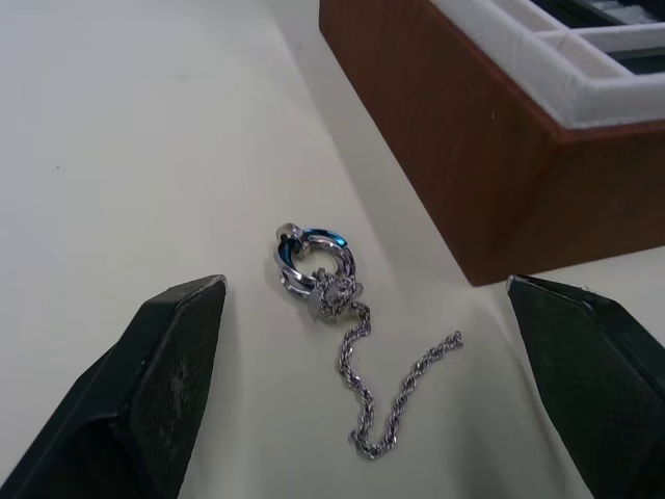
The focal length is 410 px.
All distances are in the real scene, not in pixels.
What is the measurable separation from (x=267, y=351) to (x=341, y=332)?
1.9cm

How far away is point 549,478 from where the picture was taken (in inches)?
3.35

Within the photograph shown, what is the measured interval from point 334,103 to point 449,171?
0.255 feet

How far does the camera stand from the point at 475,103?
102 mm

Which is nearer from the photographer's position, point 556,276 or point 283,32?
point 556,276

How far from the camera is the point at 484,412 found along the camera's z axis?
94mm

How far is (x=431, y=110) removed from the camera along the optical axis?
122mm

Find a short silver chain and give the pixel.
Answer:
[345, 364]

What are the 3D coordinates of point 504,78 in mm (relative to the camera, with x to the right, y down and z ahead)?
(39, -38, 92)

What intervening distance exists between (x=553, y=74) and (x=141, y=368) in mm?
92

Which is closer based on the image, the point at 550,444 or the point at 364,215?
the point at 550,444

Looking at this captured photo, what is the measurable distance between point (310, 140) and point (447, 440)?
0.113 m

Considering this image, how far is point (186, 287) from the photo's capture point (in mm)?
89

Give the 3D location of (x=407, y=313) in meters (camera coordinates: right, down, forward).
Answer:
(0.020, 0.018, 0.110)

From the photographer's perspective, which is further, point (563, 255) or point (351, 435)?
point (563, 255)

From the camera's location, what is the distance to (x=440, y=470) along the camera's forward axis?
0.086 m

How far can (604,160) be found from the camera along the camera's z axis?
8.9 centimetres

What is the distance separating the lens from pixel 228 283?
4.45 inches
